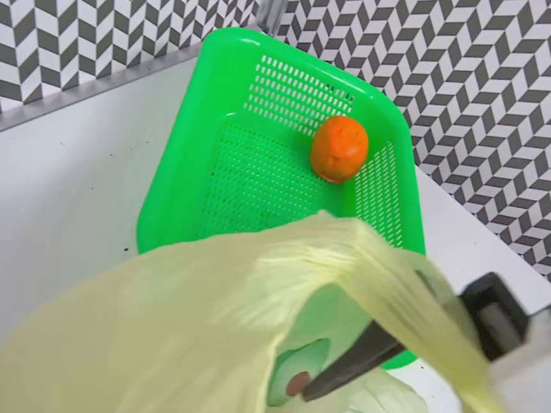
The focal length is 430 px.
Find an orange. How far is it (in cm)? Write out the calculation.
Pixel: (340, 140)
Opposite edges: (316, 134), (362, 165)
Size in pixels = sqrt((362 - 316)^2 + (165 - 134)^2) = 55 px
Real size: about 6.7 cm
Distance = focal length * real size / size in pixels = 430 * 6.7 / 55 = 52.4 cm
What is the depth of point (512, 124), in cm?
61.3
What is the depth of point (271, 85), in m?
0.53
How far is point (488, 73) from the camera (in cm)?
59.9
